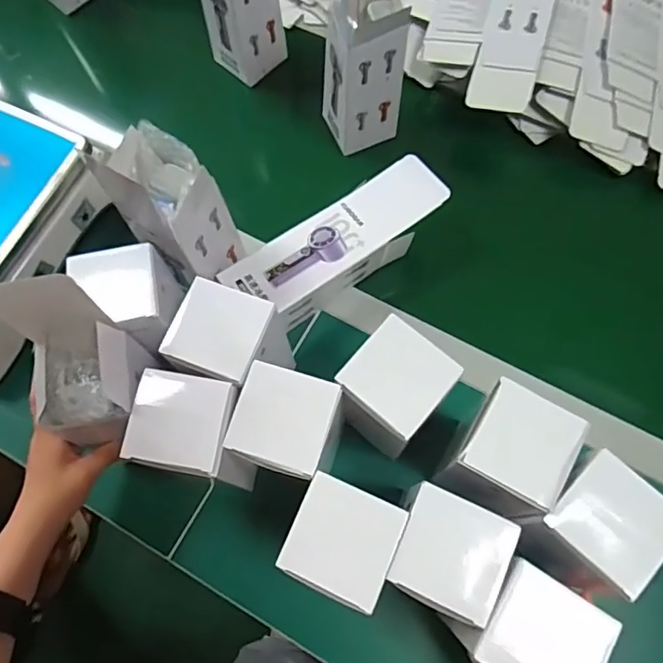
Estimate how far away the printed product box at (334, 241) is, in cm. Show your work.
Edge pixels: (258, 297), (442, 181)
Actual span: about 23.3 cm
Span in the image = sqrt((442 - 258)^2 + (297 - 181)^2) = 218 px
Focal length: about 540 px
Distance = focal length * actual span / span in the image = 540 * 23.3 / 218 = 57.7 cm
